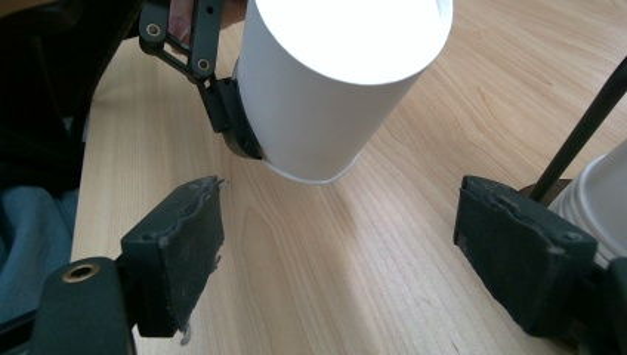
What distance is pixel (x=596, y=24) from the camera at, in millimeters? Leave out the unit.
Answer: 333
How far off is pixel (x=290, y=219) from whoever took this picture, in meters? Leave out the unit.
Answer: 0.224
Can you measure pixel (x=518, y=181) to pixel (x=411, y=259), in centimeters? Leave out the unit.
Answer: 10.1
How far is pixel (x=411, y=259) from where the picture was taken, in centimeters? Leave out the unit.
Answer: 19.8
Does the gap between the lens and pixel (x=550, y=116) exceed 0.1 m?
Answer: Yes
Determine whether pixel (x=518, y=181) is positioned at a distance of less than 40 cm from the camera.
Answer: Yes
